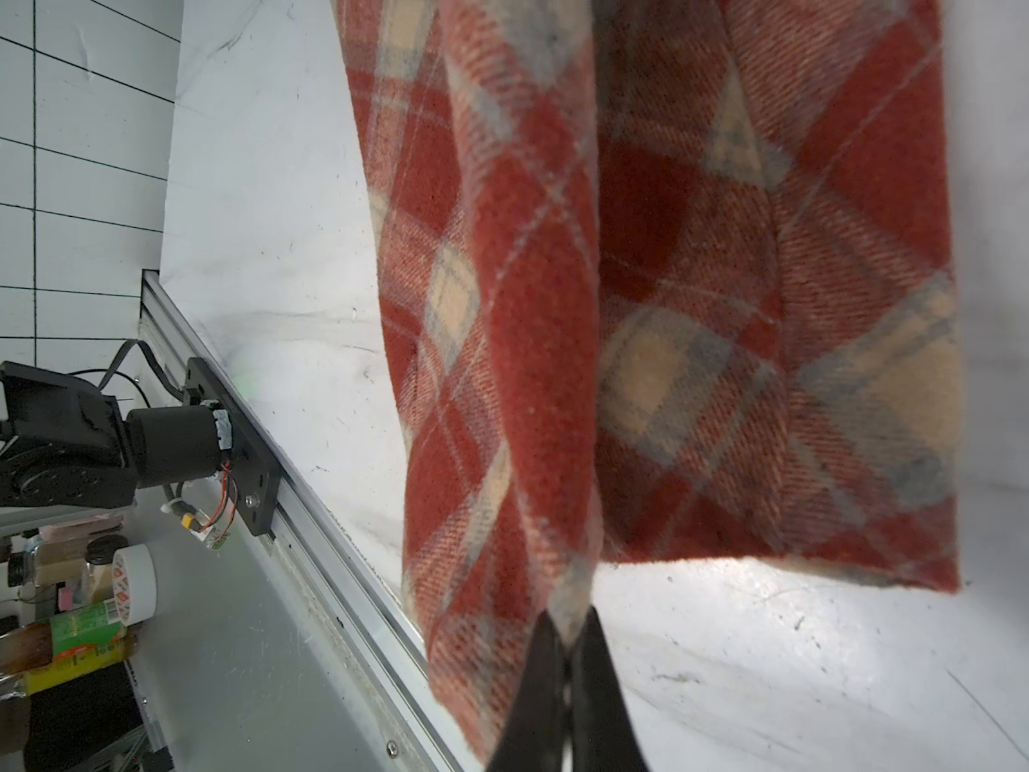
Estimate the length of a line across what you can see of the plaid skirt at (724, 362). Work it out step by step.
True span ≈ 18.8 cm
Edge pixels: (391, 381), (958, 349)
Span in pixels = √((958 − 391)² + (381 − 349)²) = 568 px
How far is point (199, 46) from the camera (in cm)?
42.9
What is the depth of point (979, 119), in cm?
11.5
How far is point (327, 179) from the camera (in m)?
0.301
